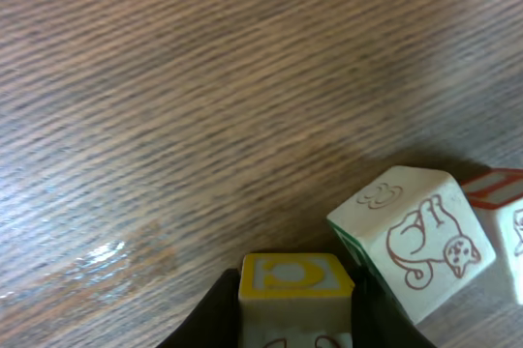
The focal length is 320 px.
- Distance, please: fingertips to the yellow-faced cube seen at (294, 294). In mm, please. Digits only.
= 19
